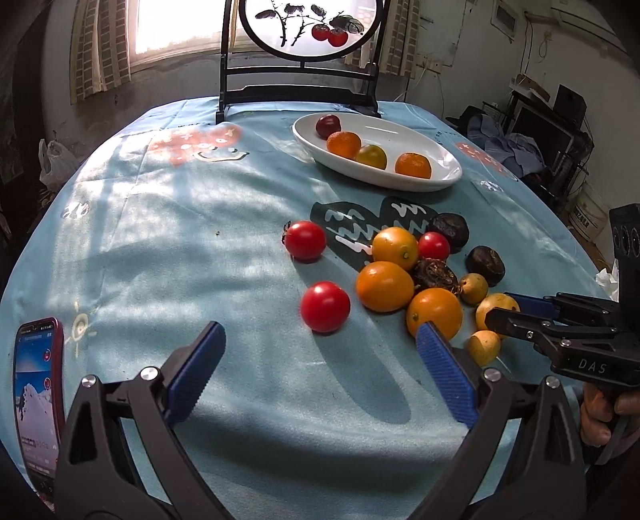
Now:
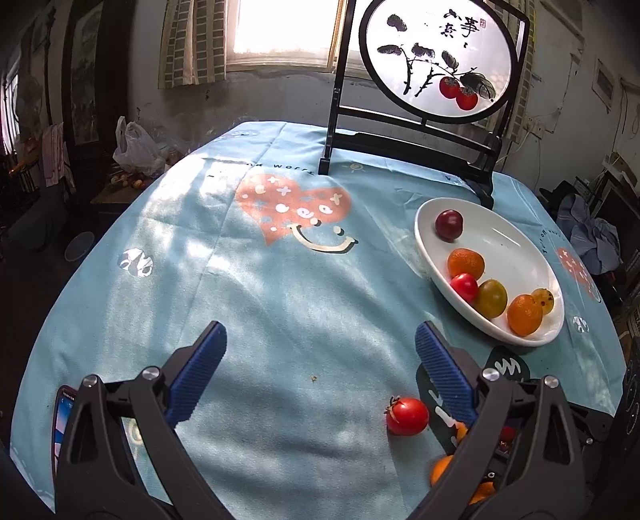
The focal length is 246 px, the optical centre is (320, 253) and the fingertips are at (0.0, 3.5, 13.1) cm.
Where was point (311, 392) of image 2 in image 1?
[216, 241]
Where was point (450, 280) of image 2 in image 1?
[328, 151]
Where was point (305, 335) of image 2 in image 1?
[207, 206]
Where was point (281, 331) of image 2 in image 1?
[188, 209]
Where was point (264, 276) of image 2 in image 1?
[174, 184]
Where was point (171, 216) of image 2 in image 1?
[99, 174]
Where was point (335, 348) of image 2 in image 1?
[232, 209]
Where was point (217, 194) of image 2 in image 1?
[134, 151]
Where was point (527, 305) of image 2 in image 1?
[412, 159]
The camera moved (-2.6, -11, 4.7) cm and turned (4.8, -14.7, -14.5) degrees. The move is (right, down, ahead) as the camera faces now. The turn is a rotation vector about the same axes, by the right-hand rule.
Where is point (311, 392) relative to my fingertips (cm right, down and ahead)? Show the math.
Same point in image 1: (216, 241)
Lens distortion: too large to triangulate
Depth by eye ~ 16.0 cm
Right of the camera ~ -0.6 cm
Down from the camera ~ 10.2 cm
From the fingertips = (right, down, depth) - fingertips = (-0.6, 10.2, 16.0) - (0.0, 3.5, 13.1) = (-0.6, 6.7, 2.9) cm
Would the fingertips close on that exact spot? no
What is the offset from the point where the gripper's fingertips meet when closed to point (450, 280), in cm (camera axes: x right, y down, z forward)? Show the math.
Same point in image 1: (328, 151)
Lens distortion: too large to triangulate
Depth by eye ~ 24.7 cm
Right of the camera ~ 14.6 cm
Down from the camera ~ 3.0 cm
From the fingertips = (right, down, depth) - fingertips = (14.6, 3.0, 24.7) - (0.0, 3.5, 13.1) = (14.6, -0.5, 11.6) cm
Would the fingertips close on that exact spot? no
